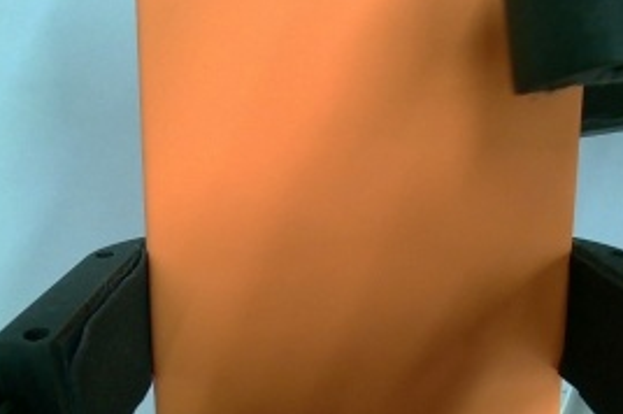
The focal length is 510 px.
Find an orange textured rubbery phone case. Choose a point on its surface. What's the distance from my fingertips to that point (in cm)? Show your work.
Where the fingertips would meet: at (369, 296), depth ≈ 11.2 cm
Orange textured rubbery phone case: at (359, 173), depth ≈ 7.9 cm
Ahead = object depth − fingertip depth = 7.9 − 11.2 = -3.3 cm
Right of the fingertips ≈ -0.5 cm
Down from the fingertips ≈ -2.1 cm
Total distance = √(ahead² + right² + down²) = √((-3.3)² + (-0.5)² + (-2.1)²) = 3.9 cm
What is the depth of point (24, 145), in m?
0.144
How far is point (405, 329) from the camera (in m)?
0.082
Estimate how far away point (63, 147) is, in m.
0.147
